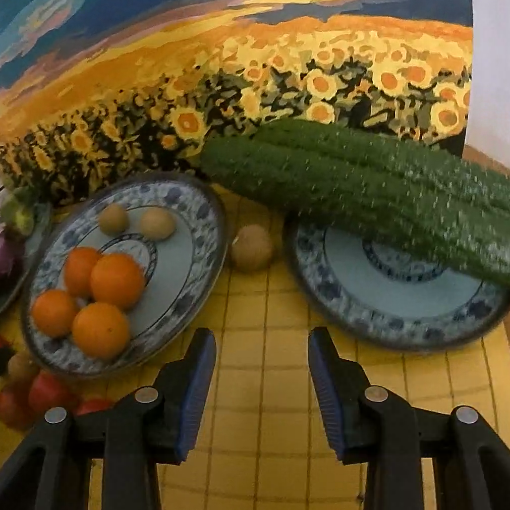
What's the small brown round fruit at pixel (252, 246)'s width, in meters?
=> 0.024 m
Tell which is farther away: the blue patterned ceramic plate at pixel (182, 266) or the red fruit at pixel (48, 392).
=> the blue patterned ceramic plate
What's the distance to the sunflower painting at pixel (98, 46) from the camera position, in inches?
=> 6.7 in
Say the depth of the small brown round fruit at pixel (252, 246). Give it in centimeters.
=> 17.1 cm
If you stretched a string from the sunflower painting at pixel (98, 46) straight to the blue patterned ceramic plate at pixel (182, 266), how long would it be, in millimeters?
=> 183 mm
